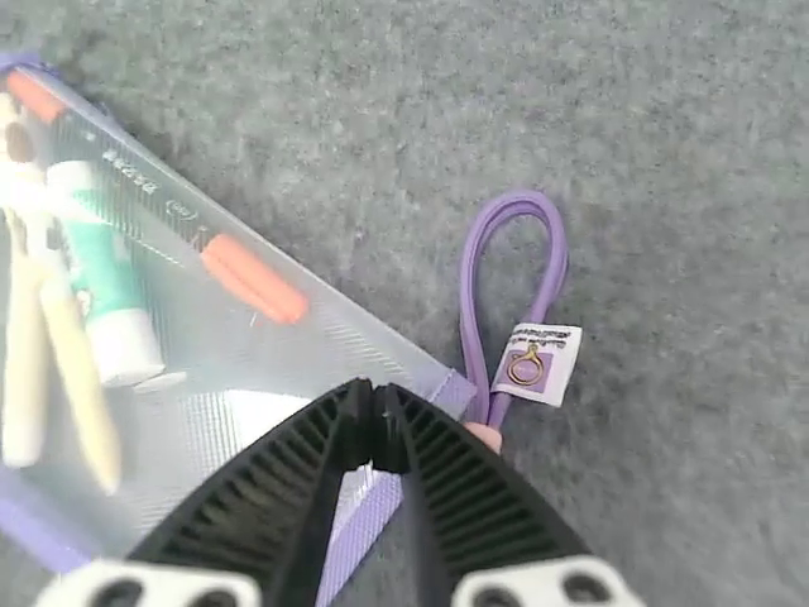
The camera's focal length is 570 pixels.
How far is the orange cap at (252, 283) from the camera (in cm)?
21.4
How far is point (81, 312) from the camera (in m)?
0.20
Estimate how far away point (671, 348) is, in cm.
21.5
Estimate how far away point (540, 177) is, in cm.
23.5
